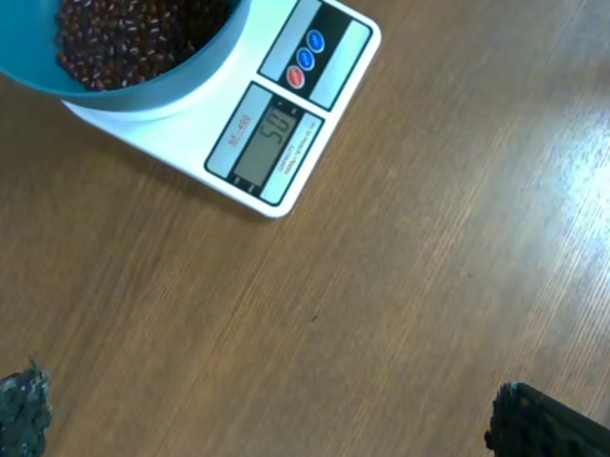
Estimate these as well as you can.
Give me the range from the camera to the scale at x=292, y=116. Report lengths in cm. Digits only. 32.0
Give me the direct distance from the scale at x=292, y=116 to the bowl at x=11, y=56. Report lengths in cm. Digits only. 16.8
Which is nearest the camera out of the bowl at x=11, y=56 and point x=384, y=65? bowl at x=11, y=56
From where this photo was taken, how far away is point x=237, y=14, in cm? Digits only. 24.3
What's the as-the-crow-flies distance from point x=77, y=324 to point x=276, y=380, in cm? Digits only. 13.7
